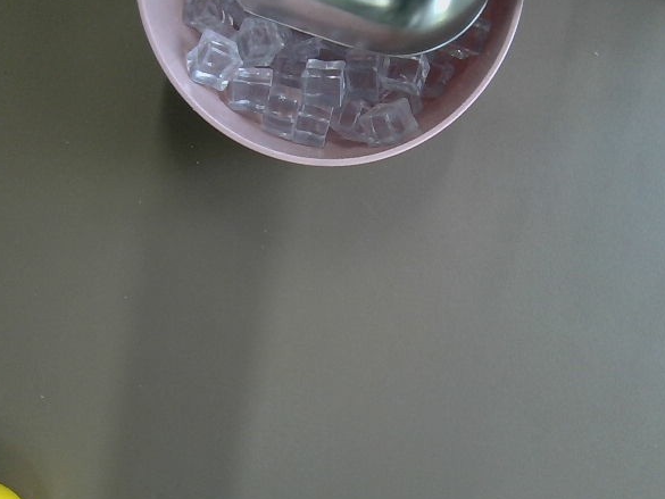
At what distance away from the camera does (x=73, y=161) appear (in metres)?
0.367

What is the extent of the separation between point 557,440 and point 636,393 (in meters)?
0.065

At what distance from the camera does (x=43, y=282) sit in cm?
37.3

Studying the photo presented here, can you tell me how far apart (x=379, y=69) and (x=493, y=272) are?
0.535ft

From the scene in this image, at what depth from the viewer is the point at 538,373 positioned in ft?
1.232

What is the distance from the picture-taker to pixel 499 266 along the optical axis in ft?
1.214

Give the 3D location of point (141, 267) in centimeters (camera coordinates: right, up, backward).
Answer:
(-13.5, -1.3, -37.2)

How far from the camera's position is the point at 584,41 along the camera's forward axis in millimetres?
358

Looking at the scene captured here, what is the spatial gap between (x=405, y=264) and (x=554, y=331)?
116 millimetres

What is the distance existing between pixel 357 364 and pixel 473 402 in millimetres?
87

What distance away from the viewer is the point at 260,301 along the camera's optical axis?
373mm

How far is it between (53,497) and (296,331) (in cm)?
21.5

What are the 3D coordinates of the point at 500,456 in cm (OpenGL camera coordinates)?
(12.1, -14.9, -38.0)

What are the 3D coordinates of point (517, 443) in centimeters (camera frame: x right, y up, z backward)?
(13.3, -14.0, -37.9)

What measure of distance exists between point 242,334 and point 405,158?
16.9 centimetres

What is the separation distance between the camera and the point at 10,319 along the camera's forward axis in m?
0.375

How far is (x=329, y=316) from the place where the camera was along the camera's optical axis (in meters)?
0.374

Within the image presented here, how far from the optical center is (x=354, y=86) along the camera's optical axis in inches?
12.01
